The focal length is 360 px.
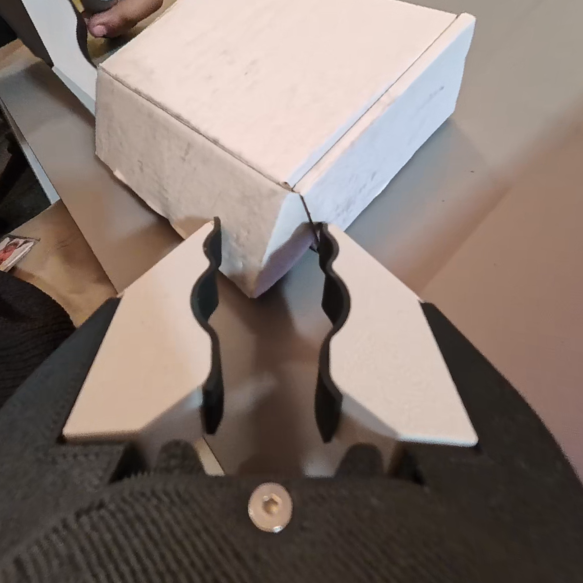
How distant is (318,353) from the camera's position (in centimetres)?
16.3

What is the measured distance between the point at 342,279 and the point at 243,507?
6.2 centimetres

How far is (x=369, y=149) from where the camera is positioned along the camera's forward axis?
142 millimetres

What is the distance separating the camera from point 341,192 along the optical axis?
146 millimetres

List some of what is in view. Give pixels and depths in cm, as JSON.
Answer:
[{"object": "grey table", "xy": [542, 244], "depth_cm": 15.8}, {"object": "closed white mailer box", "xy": [275, 108], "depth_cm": 14.1}]

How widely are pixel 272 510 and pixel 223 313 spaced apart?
0.425 feet

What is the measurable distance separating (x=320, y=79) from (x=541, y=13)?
0.158 m

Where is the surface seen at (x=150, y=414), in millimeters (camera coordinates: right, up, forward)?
(-26, -21, 67)

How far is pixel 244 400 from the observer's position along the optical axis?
16.4cm

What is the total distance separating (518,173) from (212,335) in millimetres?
165

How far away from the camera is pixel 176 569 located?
47 millimetres

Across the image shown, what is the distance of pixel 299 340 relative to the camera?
0.549ft

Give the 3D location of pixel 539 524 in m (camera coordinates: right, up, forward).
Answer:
(0.035, -0.032, 0.058)

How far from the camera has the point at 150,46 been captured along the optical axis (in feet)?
0.574

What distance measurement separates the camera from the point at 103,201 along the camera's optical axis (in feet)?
0.738
